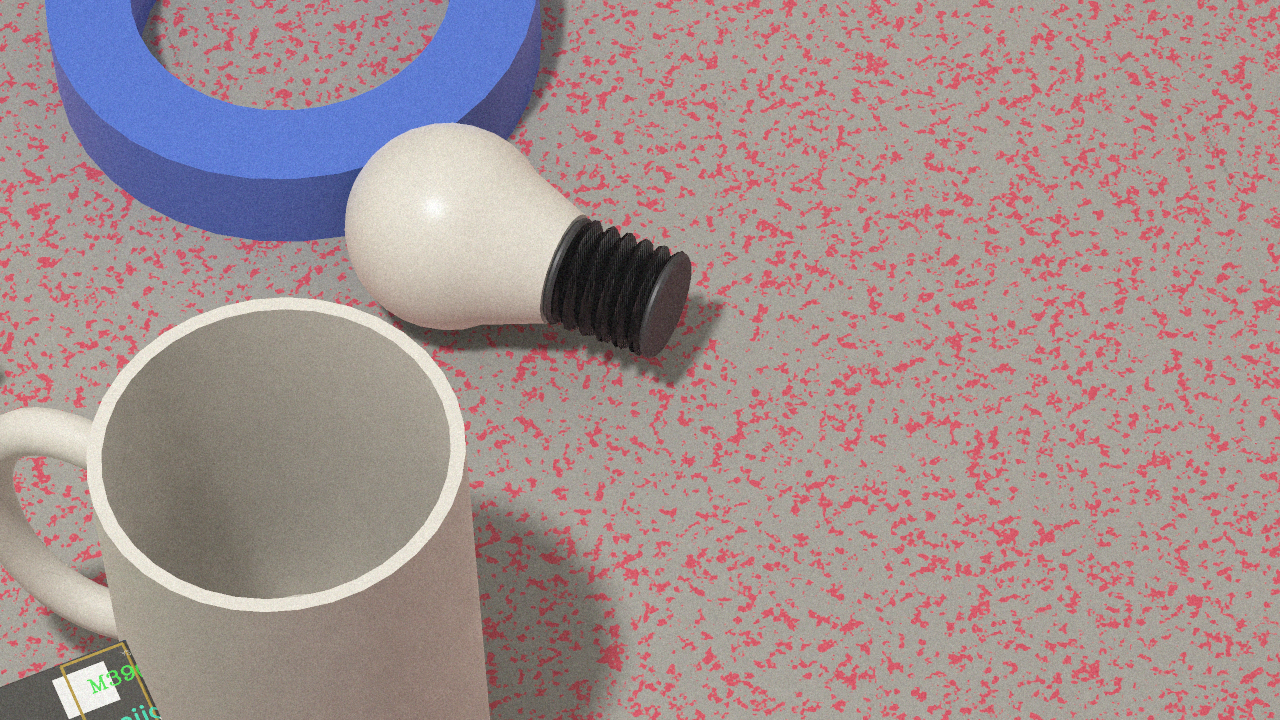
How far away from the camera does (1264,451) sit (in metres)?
1.152

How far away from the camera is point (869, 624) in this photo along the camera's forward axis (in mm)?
1128

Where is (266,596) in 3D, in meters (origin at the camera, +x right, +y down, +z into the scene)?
(-0.082, 0.052, 1.129)

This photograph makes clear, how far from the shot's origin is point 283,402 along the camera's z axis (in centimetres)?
107.1

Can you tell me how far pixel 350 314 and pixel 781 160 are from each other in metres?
0.188

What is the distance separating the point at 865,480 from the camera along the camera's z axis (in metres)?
1.150

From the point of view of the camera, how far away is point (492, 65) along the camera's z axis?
1.190 meters

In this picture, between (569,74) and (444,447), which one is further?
(569,74)

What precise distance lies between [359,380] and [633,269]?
0.104m

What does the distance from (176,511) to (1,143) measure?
0.529 ft

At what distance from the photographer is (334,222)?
3.897 ft

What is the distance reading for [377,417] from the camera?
1067 millimetres

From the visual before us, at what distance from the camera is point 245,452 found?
108.3cm

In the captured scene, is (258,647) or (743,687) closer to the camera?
(258,647)

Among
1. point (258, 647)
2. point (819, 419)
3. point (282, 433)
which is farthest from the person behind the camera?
point (819, 419)

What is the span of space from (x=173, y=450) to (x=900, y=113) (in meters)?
0.227

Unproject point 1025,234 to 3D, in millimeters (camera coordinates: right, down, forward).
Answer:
(89, -29, 1189)
